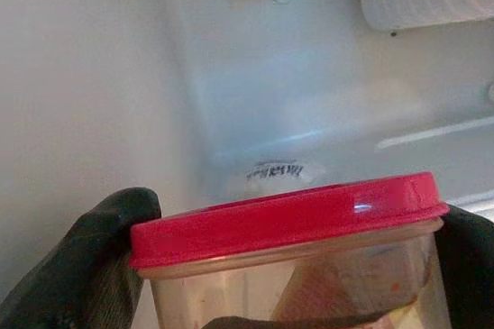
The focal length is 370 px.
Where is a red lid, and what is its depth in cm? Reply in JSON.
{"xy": [289, 219], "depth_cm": 6.2}
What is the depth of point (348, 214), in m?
0.062
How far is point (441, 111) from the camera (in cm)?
31.8
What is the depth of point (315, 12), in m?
0.290
